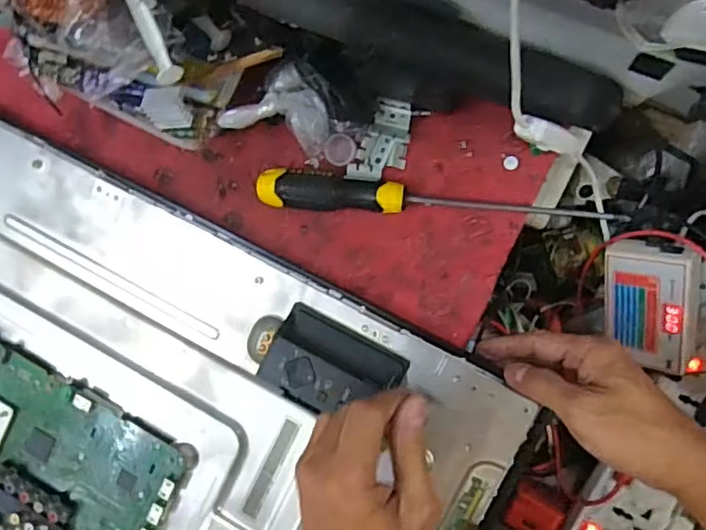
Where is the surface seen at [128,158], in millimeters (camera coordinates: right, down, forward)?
(-178, -84, 476)

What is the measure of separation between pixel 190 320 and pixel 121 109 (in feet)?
0.53

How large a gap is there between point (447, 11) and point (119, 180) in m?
0.27

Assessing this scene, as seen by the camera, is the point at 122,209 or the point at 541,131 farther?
the point at 122,209

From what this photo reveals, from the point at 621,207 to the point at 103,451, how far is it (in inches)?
18.40

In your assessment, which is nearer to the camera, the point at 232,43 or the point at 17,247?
the point at 232,43

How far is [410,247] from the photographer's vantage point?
0.45 m

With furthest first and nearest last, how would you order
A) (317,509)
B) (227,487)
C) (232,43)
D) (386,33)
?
(227,487), (232,43), (386,33), (317,509)

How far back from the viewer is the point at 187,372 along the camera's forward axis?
1.502 ft

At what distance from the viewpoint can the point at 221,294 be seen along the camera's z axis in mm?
450

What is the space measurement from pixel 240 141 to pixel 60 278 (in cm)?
18.0

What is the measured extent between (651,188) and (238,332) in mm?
352

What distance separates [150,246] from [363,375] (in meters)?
0.19

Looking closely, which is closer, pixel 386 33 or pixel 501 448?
pixel 386 33

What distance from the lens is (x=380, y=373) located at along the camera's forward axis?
421mm

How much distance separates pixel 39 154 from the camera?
469 millimetres

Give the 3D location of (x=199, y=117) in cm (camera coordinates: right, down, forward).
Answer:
(-10.7, -10.3, 42.2)

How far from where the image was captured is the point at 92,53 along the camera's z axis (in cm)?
40.3

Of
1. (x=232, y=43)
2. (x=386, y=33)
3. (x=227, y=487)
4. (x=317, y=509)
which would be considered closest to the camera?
(x=317, y=509)

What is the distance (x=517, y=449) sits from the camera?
16.54 inches

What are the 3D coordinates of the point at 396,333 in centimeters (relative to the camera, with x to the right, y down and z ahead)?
(3.0, 4.8, 43.4)

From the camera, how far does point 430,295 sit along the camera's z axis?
44.1 cm

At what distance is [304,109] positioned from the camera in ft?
1.39
